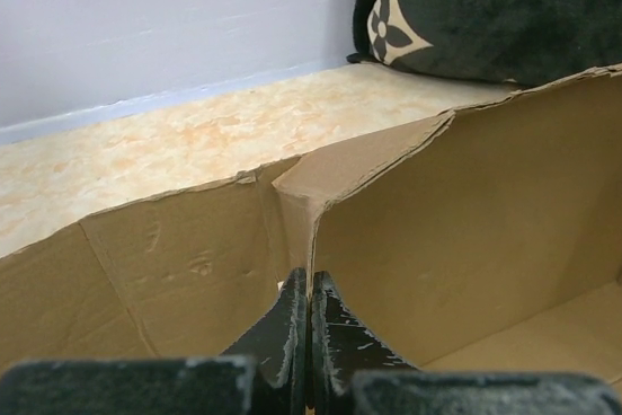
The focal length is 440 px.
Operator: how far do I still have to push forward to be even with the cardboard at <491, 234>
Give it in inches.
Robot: about 2.6 in
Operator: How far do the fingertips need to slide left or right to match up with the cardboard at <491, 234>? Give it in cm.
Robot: right: 9.3 cm
